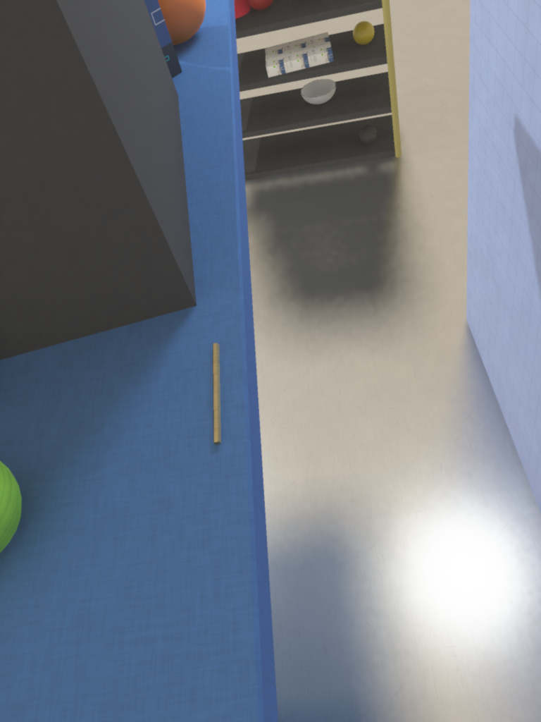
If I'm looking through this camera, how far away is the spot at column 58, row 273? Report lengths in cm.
35.5 centimetres
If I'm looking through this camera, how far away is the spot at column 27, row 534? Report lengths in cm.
30.9 centimetres
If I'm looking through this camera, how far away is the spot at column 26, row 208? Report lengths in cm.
32.2 centimetres
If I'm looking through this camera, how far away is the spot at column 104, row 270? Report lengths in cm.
35.9 centimetres
